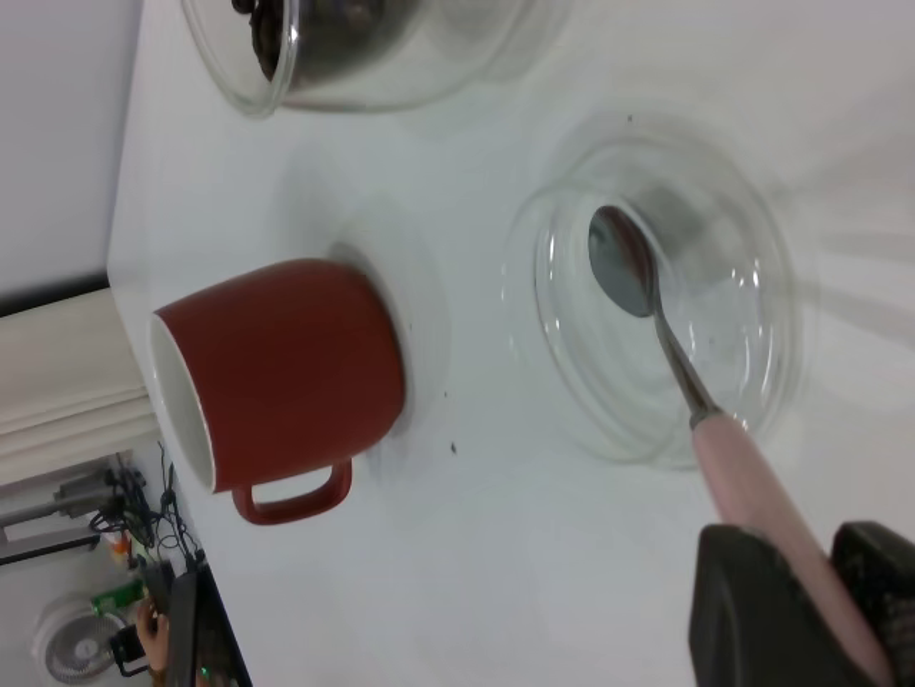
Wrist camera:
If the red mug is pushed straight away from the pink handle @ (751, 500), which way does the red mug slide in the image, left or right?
left
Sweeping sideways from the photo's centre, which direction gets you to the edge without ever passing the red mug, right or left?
right
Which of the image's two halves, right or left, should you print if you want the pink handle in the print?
right
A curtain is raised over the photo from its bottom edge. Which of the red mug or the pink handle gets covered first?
the pink handle
